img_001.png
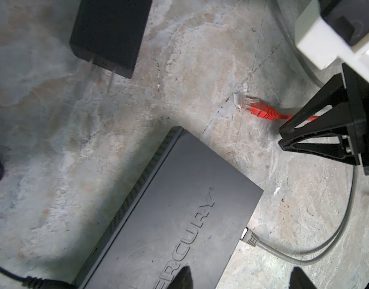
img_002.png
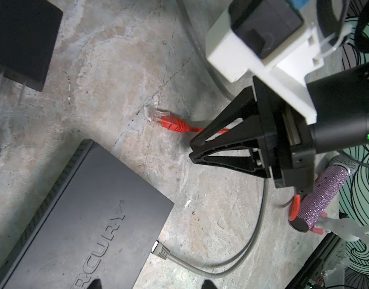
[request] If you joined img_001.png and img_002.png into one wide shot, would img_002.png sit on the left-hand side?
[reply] no
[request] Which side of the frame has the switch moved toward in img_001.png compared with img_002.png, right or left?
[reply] right
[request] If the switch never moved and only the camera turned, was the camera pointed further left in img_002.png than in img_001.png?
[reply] no
